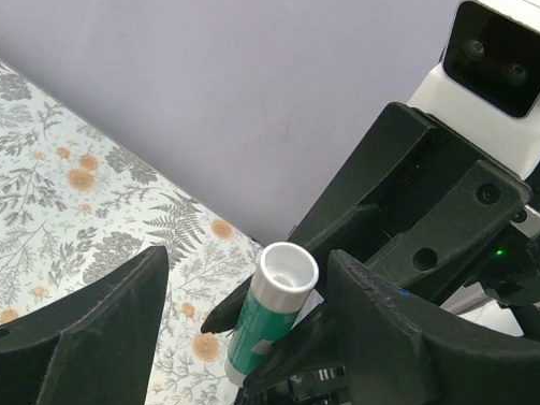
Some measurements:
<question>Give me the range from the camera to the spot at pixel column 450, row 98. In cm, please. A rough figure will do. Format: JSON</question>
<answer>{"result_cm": 19}</answer>
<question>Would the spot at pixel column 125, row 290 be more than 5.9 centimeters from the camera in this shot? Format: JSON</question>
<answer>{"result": true}</answer>
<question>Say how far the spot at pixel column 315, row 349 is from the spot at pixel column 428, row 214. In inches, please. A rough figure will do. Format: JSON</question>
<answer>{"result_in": 3}</answer>
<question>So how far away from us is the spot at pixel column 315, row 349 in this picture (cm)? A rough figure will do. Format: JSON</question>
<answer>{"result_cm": 15}</answer>
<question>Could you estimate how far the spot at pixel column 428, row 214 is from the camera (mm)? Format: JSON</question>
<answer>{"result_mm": 163}</answer>
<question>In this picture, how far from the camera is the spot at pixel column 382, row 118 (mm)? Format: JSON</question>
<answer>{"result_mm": 179}</answer>
